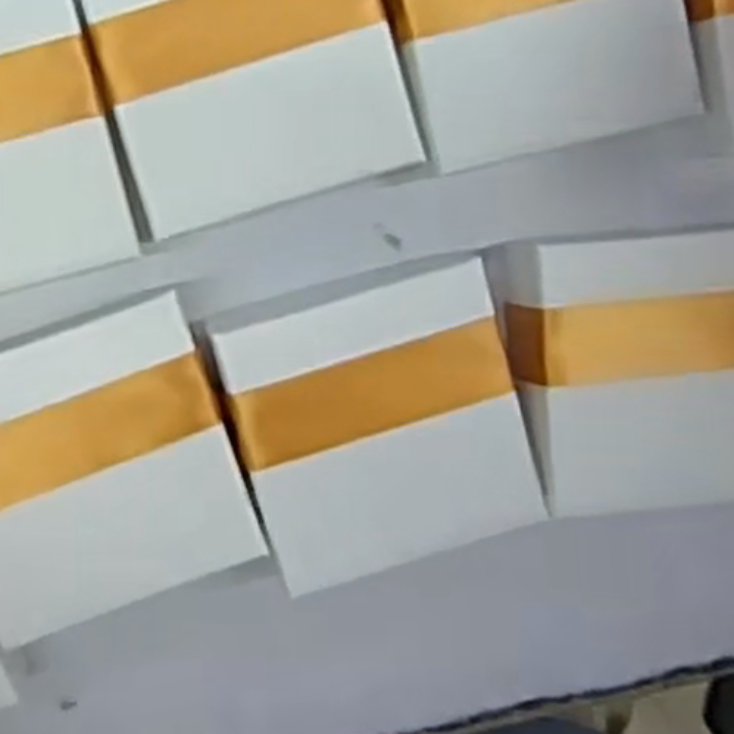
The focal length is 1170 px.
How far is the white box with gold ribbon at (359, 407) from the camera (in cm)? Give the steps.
Edges: (244, 467), (513, 385)
Actual span: about 7.3 cm
Apparent span = sqrt((513 - 244)^2 + (467 - 385)^2) = 281 px
Depth = focal length * actual span / apparent span = 1170 * 7.3 / 281 = 30.4 cm
